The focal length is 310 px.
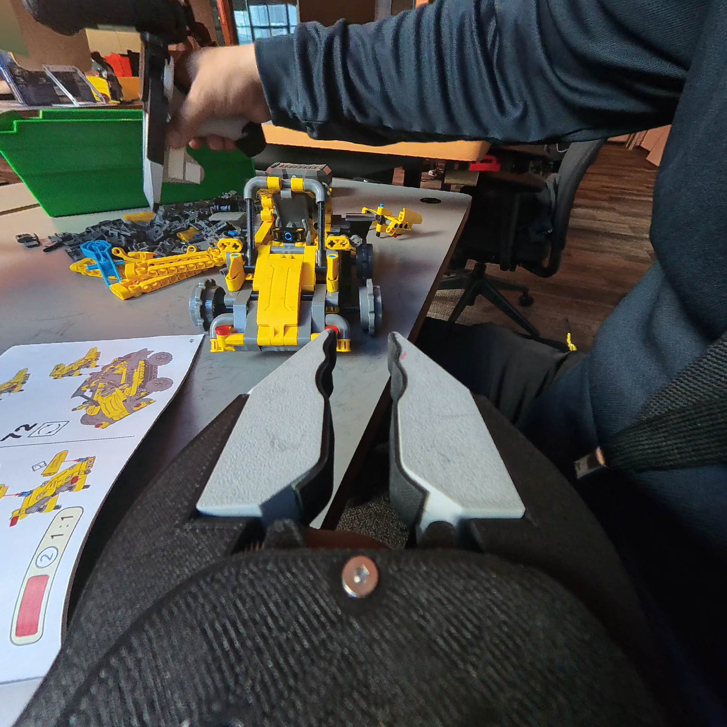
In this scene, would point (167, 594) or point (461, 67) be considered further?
point (461, 67)

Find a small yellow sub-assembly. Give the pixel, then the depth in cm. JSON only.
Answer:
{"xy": [393, 221], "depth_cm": 36.4}

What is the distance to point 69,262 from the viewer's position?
0.312 metres

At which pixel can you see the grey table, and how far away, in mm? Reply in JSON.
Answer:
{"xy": [354, 385], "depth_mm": 192}

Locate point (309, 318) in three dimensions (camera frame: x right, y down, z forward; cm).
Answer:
(-3.3, -2.8, 19.0)

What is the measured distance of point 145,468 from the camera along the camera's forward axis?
0.147m

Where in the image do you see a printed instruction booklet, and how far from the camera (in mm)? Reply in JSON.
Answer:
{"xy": [78, 452], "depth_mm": 136}

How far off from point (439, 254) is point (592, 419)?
0.765 ft

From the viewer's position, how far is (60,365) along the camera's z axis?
19.6cm

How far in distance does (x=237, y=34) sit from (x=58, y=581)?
7.254 metres

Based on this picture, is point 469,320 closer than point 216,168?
No

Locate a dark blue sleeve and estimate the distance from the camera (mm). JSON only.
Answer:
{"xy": [452, 74], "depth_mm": 296}

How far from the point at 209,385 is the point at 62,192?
0.432 metres

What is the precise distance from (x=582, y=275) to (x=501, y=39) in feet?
6.425

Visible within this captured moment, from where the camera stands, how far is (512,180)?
0.840 meters

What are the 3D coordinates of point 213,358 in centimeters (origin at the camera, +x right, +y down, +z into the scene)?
(-10.2, -0.3, 20.8)

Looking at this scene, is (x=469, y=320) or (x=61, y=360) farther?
(x=469, y=320)

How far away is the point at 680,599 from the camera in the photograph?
12.4cm

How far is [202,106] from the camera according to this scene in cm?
32.2

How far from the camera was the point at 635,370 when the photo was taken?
0.530ft

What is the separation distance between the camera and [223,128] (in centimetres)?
35.4
